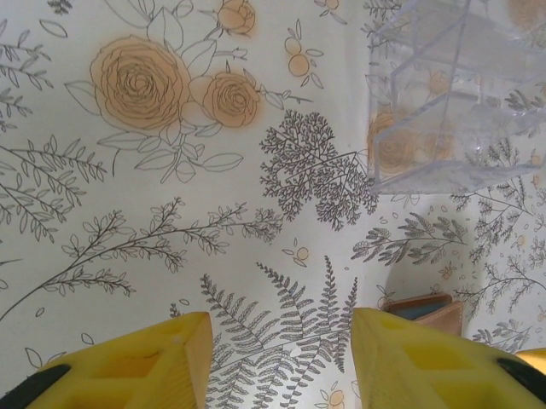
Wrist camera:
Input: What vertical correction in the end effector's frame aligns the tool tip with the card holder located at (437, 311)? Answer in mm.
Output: Move the gripper 85 mm down.
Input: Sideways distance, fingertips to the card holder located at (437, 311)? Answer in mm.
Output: I'd say 103 mm right.
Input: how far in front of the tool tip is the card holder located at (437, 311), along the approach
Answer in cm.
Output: The card holder located at (437, 311): 9.5 cm.
